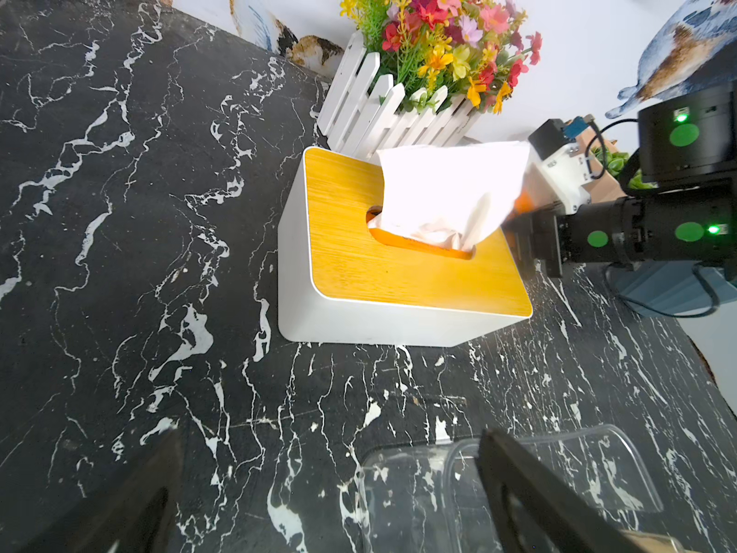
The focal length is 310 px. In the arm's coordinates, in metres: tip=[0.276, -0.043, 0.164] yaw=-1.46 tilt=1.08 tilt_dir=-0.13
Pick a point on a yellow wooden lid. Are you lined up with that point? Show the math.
Yellow wooden lid: at (364, 269)
Spot straight below the gripper: (243, 462)
Gap right in the image ~ 0.049 m
Gap up in the image ~ 0.105 m
Image right, in the arm's axes = (cos(yaw), sin(yaw)) = (cos(-1.46), sin(-1.46)) = (0.111, -0.994)
Image up, in the arm's axes = (-sin(yaw), cos(yaw)) = (0.994, 0.111)
Move = gap right * image right + gap up * image up = 0.049 * (0.111, -0.994) + 0.105 * (0.994, 0.111) = (0.110, -0.037) m
New position = tip + move = (0.276, -0.043) + (0.110, -0.037) = (0.386, -0.080) m
Length of the move = sqrt(0.110**2 + (-0.037)**2) = 0.116 m
Lined up (within 0.02 m)? 0.116 >= 0.02, so no
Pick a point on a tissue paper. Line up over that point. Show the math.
Tissue paper: at (450, 189)
Spot straight below the gripper: (243, 462)
Gap right in the image ~ 0.104 m
Gap up in the image ~ 0.164 m
Image right, in the arm's axes = (cos(yaw), sin(yaw)) = (cos(-1.46), sin(-1.46)) = (0.111, -0.994)
Image up, in the arm's axes = (-sin(yaw), cos(yaw)) = (0.994, 0.111)
Move = gap right * image right + gap up * image up = 0.104 * (0.111, -0.994) + 0.164 * (0.994, 0.111) = (0.175, -0.085) m
New position = tip + move = (0.276, -0.043) + (0.175, -0.085) = (0.451, -0.128) m
Length of the move = sqrt(0.175**2 + (-0.085)**2) = 0.195 m
Lined up before the move (within 0.02 m)? 0.195 >= 0.02, so no
